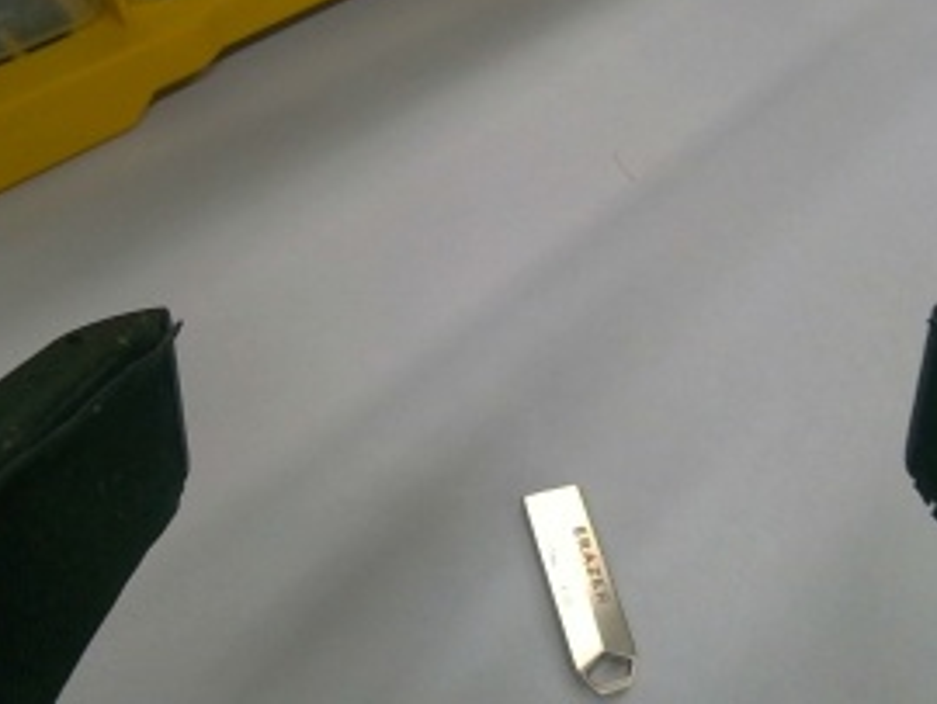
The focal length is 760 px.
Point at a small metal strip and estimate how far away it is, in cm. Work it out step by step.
Location: (581, 580)
Endpoints: (556, 600), (612, 581)
Size in the image = √((612 − 556)² + (600 − 581)²) = 59 px
True size ≈ 1.2 cm
Distance from the camera = focal length × true size / size in the image = 760 × 1.2 / 59 = 15.5 cm
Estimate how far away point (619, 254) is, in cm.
19.6
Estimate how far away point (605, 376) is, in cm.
17.5
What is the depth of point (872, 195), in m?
0.213
